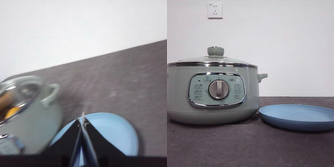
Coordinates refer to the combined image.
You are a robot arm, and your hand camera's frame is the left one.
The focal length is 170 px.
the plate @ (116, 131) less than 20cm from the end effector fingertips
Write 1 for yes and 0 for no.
0

